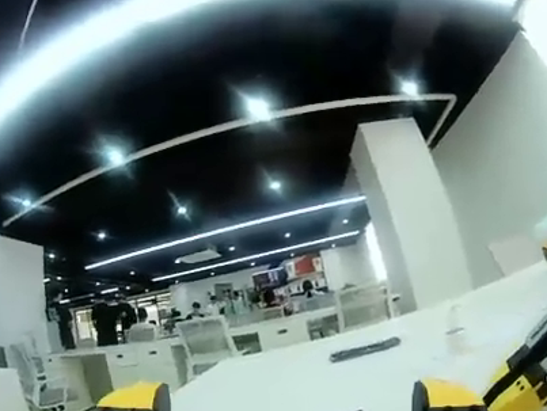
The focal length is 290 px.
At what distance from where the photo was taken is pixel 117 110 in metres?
2.47

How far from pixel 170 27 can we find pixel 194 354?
8.632 feet

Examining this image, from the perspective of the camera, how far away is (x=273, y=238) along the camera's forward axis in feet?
17.16

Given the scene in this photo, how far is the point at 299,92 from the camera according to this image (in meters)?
2.81

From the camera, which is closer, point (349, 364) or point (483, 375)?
point (483, 375)

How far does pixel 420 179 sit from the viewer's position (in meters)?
2.74

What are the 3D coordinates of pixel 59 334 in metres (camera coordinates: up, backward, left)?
(-1.579, -2.762, 2.955)

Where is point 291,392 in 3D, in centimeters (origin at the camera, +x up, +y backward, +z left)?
(-28.6, -37.2, -2.4)

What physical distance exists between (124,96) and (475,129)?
3.82 meters

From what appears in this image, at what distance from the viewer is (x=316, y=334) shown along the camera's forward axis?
2113mm

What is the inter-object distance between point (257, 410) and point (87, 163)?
3.55m

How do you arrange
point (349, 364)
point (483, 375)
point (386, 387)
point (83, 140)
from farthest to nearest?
point (83, 140), point (349, 364), point (386, 387), point (483, 375)

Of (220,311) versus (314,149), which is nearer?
(314,149)

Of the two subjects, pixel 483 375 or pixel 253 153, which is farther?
pixel 253 153

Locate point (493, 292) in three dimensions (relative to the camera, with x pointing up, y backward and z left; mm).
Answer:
(-239, -648, -666)

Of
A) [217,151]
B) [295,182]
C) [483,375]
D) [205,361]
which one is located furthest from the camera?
[295,182]

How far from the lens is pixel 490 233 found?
2694 millimetres

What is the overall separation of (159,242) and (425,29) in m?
5.11

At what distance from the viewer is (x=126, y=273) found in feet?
16.80

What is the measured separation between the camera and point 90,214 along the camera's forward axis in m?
3.81

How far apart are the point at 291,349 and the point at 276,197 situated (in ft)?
13.20

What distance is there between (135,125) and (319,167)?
8.597 ft

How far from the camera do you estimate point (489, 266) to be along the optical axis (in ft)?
9.02
